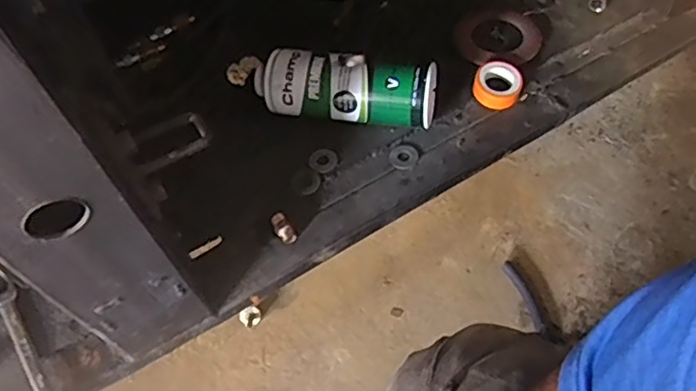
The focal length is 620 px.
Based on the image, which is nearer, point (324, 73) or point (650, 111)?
point (324, 73)

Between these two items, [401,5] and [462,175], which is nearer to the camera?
[462,175]

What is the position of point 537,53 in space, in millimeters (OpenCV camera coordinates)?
(206, -153, 636)

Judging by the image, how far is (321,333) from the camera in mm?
908

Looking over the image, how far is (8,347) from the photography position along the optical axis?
1.721 ft

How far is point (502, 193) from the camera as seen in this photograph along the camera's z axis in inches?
39.32

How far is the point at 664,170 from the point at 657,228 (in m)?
0.11

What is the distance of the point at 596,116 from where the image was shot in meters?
1.06

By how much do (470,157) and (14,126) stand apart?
15.75 inches

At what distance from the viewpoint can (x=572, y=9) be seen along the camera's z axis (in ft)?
2.20

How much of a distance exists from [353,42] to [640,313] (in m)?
0.48

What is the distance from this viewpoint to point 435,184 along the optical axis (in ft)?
1.89

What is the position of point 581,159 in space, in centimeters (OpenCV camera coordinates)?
(40.5, -6.2, 101.8)

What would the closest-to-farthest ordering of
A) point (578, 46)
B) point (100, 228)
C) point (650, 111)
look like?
1. point (100, 228)
2. point (578, 46)
3. point (650, 111)

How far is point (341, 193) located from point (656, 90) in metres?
0.79

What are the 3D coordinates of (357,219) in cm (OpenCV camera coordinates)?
(1.2, 2.1, 56.5)

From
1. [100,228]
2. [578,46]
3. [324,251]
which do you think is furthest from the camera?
[578,46]

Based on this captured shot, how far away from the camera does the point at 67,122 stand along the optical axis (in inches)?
11.55

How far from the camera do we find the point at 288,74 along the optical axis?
58.1 centimetres

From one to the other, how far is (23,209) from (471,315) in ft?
2.28

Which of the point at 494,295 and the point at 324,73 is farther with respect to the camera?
the point at 494,295

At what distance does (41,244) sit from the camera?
1.122 feet

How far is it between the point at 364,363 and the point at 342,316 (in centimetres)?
7.8
